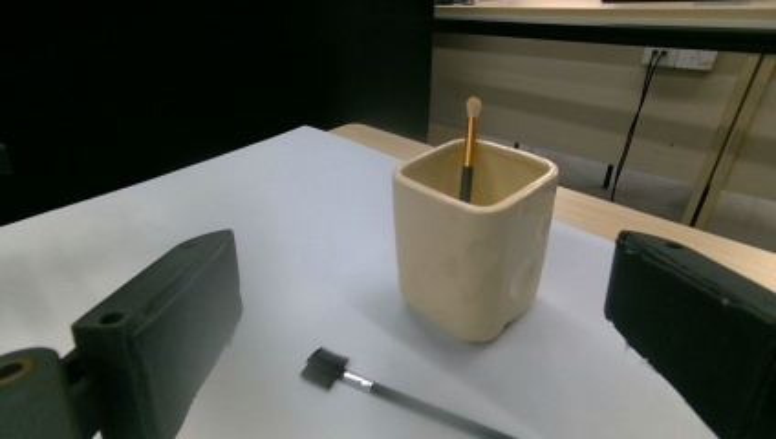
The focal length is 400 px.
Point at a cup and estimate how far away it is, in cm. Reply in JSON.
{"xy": [469, 244], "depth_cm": 21.7}
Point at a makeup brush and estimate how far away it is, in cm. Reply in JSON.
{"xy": [473, 105], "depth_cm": 27.3}
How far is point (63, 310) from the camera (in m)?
0.321
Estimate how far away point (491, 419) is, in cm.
22.3
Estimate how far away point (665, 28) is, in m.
0.811
